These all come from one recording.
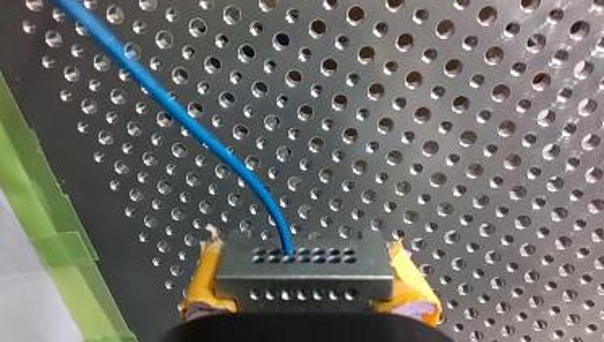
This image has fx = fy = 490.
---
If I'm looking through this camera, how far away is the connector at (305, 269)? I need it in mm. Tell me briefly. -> The camera is 114 millimetres from the connector at (305, 269).
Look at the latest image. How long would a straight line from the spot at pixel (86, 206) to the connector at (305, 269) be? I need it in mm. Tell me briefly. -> About 246 millimetres, straight-line.
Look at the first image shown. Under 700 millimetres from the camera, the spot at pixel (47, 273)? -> Yep
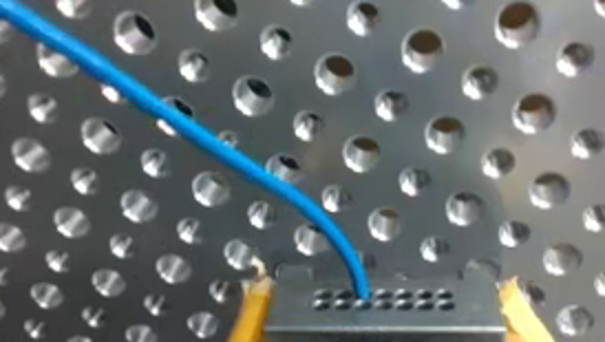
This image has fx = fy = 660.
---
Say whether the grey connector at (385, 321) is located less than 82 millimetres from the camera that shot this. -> Nope
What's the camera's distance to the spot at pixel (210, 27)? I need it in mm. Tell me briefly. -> Estimated at 150 millimetres.
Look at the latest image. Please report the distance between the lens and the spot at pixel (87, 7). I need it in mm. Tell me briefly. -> 154 millimetres, roughly.
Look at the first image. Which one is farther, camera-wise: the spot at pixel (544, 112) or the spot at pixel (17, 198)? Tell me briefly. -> I think the spot at pixel (17, 198).
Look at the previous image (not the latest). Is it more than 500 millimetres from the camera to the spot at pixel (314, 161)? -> Nope
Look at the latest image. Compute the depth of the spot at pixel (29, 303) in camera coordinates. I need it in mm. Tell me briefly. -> It's roughly 198 millimetres from the lens.
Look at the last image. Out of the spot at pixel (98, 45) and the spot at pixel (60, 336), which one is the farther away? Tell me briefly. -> The spot at pixel (60, 336) lies farther out.
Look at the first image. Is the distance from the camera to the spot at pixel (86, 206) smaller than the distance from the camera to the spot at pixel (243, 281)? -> Nope
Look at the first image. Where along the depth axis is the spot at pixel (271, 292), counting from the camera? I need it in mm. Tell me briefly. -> Maybe 112 millimetres.
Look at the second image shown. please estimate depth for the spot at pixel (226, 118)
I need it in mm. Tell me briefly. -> Roughly 159 millimetres from the viewpoint.
